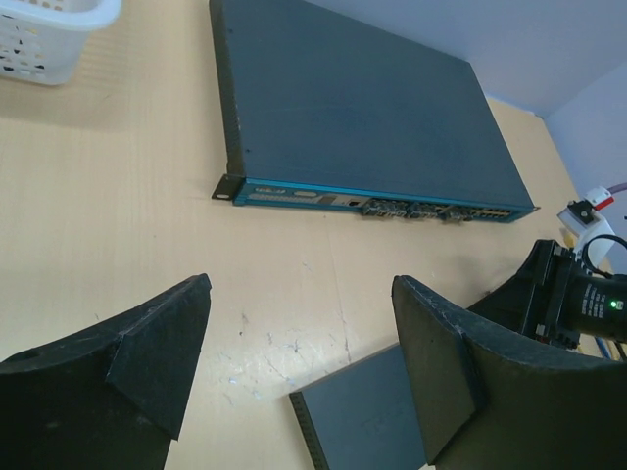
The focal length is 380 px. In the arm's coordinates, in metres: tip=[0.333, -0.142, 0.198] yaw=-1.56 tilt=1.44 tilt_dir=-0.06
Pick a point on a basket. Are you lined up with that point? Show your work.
Basket: pixel (44, 33)
Going straight down, the gripper lands at: (198, 371)
Error right in the image ≈ -0.152 m
Error up in the image ≈ 0.193 m
Image right, in the arm's axes = (cos(yaw), sin(yaw)) = (cos(-1.56), sin(-1.56)) = (0.011, -1.000)
Image up, in the arm's axes = (-sin(yaw), cos(yaw)) = (1.000, 0.011)
Move = error right × image right + error up × image up = -0.152 × (0.011, -1.000) + 0.193 × (1.000, 0.011) = (0.191, 0.154) m
Goal = tip + move = (0.333, -0.142) + (0.191, 0.154) = (0.524, 0.012) m
Length of the move = √(0.191² + 0.154²) = 0.245 m
Lined up (within 0.02 m)? 0.245 ≥ 0.02, so no
